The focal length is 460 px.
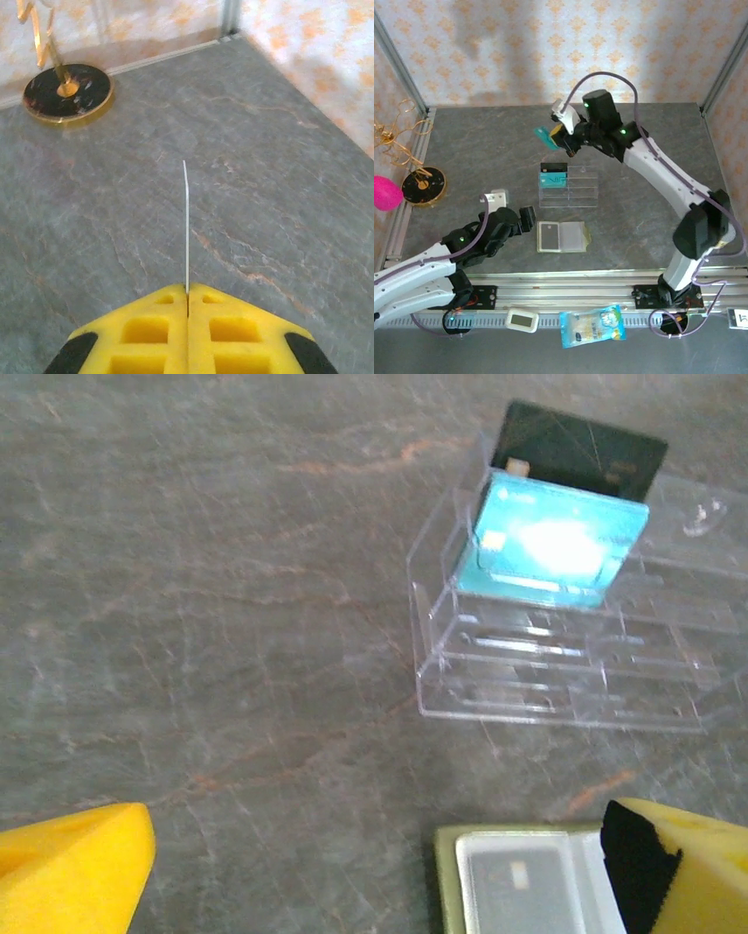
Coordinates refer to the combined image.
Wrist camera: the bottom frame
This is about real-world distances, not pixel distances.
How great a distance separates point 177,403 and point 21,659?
19.1cm

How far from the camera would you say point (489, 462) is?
20.9 centimetres

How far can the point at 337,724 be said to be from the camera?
0.762ft

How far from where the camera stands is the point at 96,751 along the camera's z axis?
197 millimetres

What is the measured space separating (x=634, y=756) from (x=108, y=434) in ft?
1.208

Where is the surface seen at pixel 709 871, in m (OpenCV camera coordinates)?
(0.048, 0.030, 0.064)

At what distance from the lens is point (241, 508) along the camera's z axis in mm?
273

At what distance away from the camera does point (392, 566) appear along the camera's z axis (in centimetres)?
28.5

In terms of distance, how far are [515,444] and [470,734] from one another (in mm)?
146

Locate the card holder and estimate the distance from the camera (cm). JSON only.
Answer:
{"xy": [528, 661], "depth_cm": 25.2}

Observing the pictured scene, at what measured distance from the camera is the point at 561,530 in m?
0.218

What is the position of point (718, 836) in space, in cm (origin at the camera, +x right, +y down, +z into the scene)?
(5.5, 2.9, 7.1)

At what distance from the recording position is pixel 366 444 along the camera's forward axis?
1.072 ft

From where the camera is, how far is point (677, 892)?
0.071m

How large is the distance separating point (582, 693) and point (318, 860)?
0.185 meters

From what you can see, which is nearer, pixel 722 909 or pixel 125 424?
pixel 722 909

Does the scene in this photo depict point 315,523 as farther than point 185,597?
Yes
